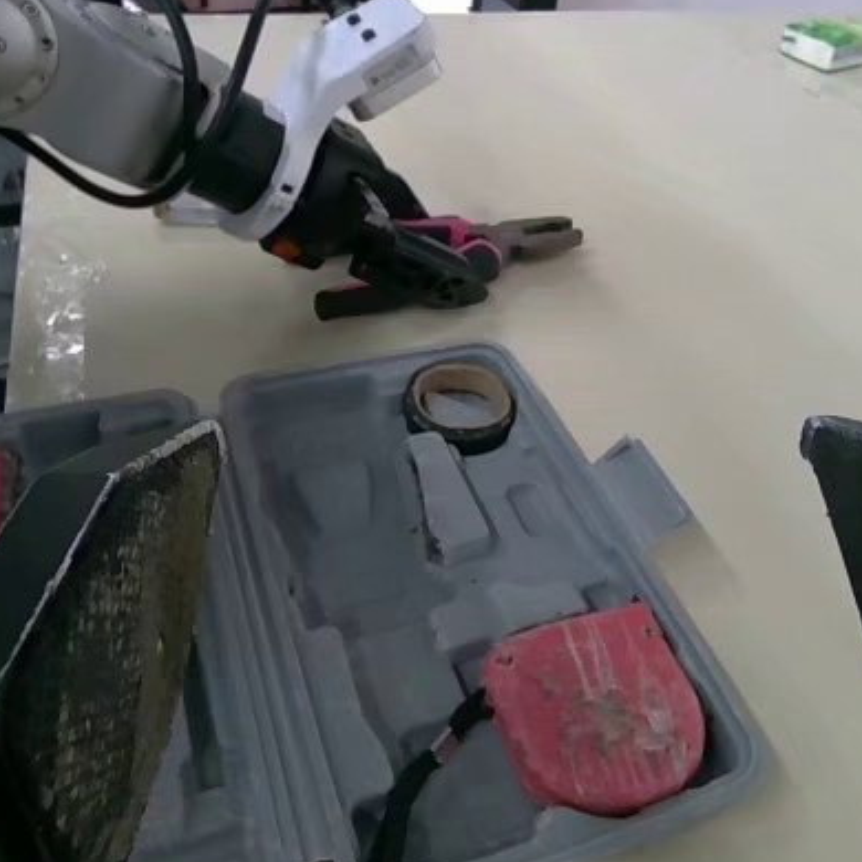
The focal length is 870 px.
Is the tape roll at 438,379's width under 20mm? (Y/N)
N
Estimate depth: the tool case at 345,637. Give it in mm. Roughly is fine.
260
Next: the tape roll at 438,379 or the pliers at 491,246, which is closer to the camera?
tape roll
